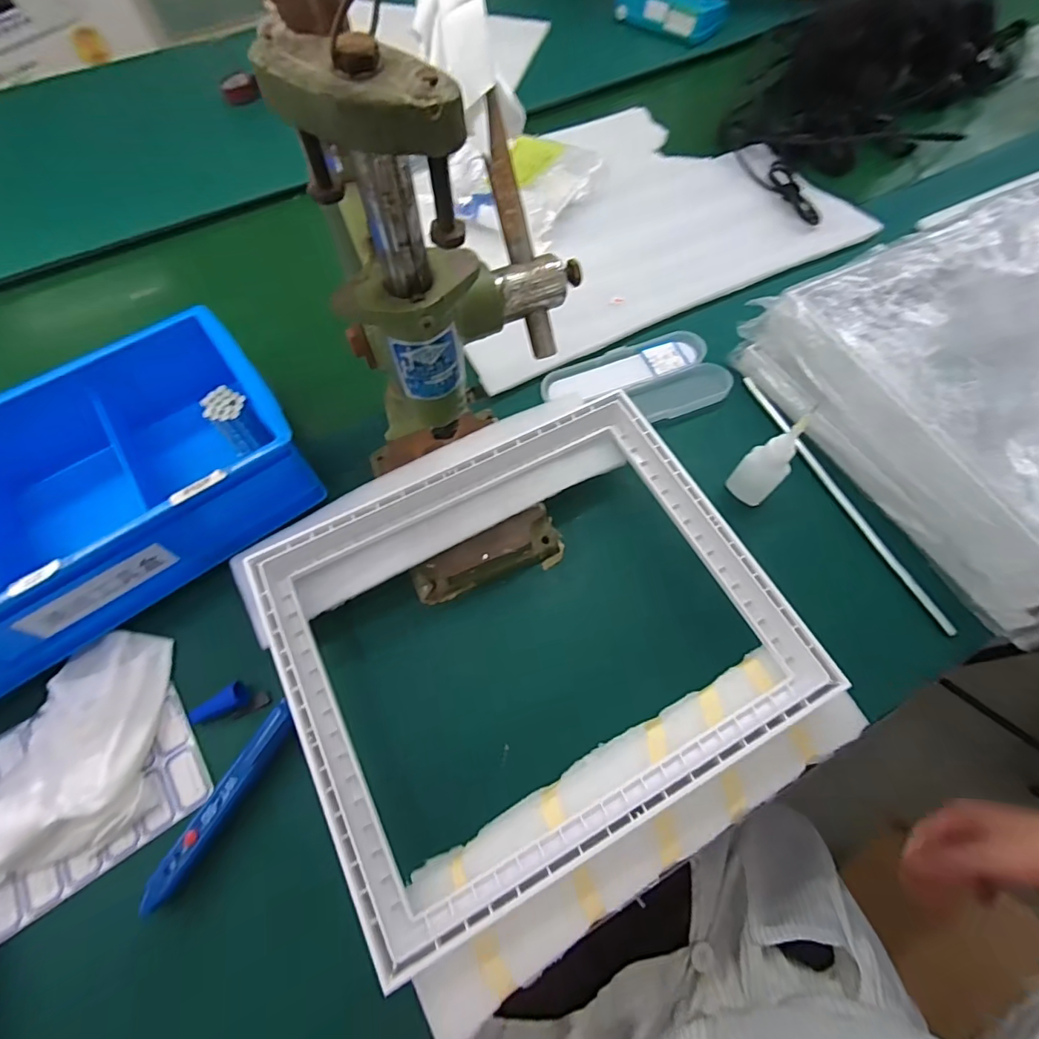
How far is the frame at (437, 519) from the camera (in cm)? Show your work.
Endpoints: (372, 964), (831, 657)
Actual size ≈ 38.7 cm
Size in the image = √((831 − 372)² + (964 − 657)²) = 552 px
Focal length ≈ 500 px
Depth = focal length × actual size / size in the image = 500 × 38.7 / 552 = 35.1 cm
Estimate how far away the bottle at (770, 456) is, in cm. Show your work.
Endpoints: (815, 407), (730, 493)
Actual size ≈ 9.9 cm
Size in the image = √((815 − 730)² + (493 − 407)²) = 121 px
Depth = focal length × actual size / size in the image = 500 × 9.9 / 121 = 40.9 cm
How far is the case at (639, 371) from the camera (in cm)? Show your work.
Endpoints: (541, 395), (706, 347)
Actual size ≈ 17.2 cm
Size in the image = √((706 − 541)² + (395 − 347)²) = 172 px
Depth = focal length × actual size / size in the image = 500 × 17.2 / 172 = 50.0 cm
